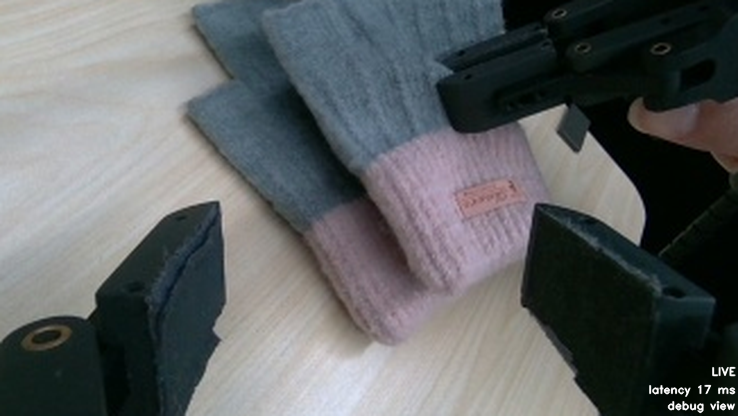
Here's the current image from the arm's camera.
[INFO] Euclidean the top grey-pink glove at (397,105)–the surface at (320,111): 2.8 cm.
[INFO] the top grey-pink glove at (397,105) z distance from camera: 17.6 cm.
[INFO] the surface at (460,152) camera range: 18.2 cm.
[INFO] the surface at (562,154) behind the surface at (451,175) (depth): 15.4 cm.
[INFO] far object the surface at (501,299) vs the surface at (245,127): The surface at (501,299).
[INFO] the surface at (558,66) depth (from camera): 17.0 cm.
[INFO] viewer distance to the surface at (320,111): 16.9 cm.
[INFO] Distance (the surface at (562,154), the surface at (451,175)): 18.3 cm.
